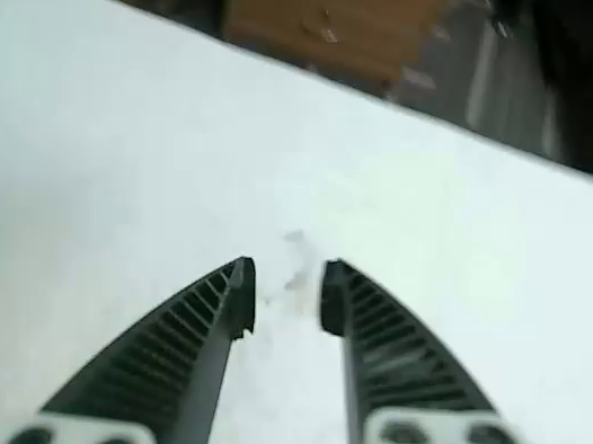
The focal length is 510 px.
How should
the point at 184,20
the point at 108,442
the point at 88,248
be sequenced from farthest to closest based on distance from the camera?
the point at 184,20 > the point at 88,248 > the point at 108,442

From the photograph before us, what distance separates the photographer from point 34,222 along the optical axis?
14.32 inches

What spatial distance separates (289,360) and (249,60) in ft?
0.909

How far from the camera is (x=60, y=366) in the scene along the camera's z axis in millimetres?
326

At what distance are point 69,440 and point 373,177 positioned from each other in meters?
0.383

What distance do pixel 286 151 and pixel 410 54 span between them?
0.969m

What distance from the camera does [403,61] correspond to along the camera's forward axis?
1307 millimetres

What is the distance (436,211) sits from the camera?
434 mm

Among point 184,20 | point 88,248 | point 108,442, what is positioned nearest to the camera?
point 108,442

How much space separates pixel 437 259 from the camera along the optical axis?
1.356 feet

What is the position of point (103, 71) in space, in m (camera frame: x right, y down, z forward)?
(-0.168, -0.131, 0.435)

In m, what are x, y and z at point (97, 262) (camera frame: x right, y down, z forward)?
(-0.142, 0.028, 0.361)

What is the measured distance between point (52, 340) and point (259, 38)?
1117 mm

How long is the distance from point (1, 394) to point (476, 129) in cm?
129.5

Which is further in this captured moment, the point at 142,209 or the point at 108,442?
the point at 142,209

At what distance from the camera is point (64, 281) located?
0.351 metres

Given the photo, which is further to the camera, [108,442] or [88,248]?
[88,248]

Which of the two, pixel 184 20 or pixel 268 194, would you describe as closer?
pixel 268 194

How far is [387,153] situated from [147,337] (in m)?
0.377

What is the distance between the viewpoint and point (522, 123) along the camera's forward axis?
1.409m

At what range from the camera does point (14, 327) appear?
331mm

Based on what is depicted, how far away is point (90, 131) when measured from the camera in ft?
1.332

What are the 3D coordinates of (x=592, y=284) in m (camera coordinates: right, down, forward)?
(0.246, 0.052, 0.432)
